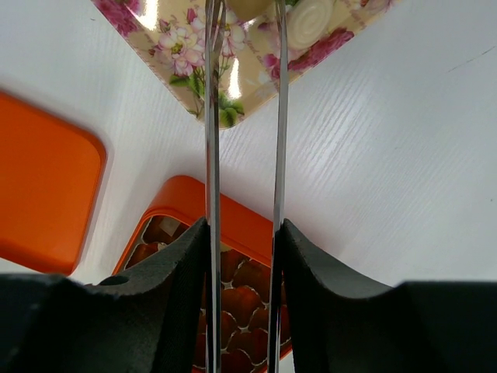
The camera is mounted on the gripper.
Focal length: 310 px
Going by the image alone, is the lid at (52, 161) on the right or the left of the floral tray at (165, 30)? -> left
If the robot picked up the lid at (52, 161), which way would it have to carry it in the image to reach the floral tray at (165, 30), down or up? -> up
